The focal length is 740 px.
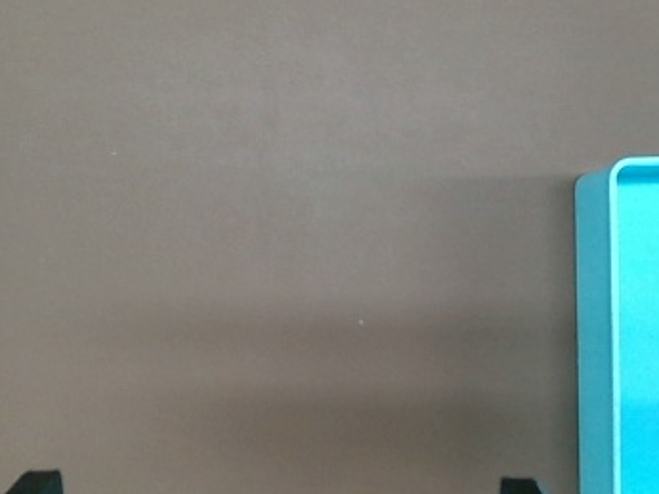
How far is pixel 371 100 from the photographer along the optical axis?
1.907 feet

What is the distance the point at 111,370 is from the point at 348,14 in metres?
0.34

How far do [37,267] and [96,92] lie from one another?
0.15 m

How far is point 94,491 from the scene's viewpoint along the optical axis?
60.3 centimetres

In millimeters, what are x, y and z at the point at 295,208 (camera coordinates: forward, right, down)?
(587, -27, -31)

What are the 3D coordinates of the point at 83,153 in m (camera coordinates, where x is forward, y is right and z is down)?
(0.585, -0.195, -0.074)

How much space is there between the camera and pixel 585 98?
1.904 ft

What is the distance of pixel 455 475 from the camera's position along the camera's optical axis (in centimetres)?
60.1

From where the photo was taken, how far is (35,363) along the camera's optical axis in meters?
0.60

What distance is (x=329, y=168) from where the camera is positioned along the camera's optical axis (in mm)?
585

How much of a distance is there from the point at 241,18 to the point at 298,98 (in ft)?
0.25

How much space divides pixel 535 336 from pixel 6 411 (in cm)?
42.9

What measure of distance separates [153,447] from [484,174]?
343mm

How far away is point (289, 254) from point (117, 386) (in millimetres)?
174

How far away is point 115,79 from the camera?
58.1cm

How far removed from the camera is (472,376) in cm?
59.6

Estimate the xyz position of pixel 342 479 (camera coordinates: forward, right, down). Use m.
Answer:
(0.601, 0.011, 0.188)

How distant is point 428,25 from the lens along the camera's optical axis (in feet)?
1.89
